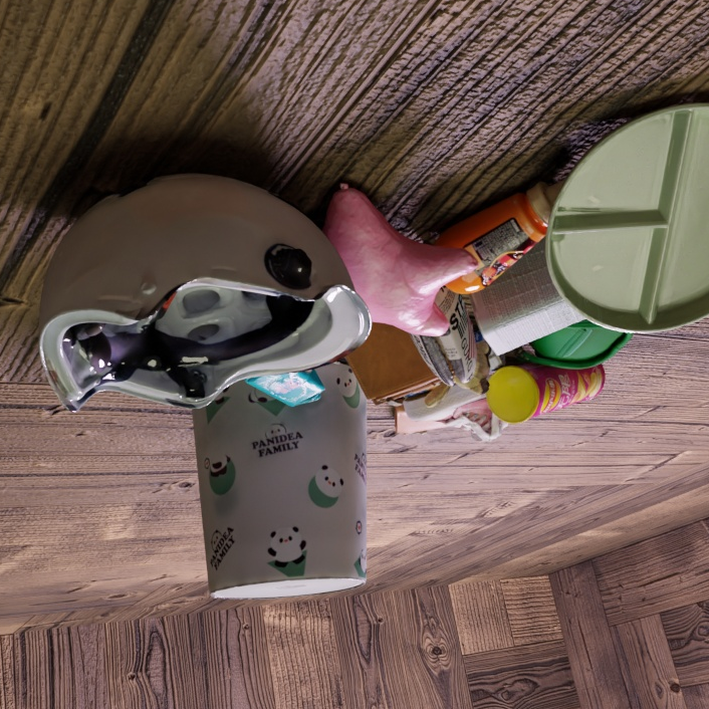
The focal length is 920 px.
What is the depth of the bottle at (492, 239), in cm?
85.9
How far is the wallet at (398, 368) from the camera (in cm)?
103.4
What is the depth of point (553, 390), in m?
1.167
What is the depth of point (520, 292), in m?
0.912
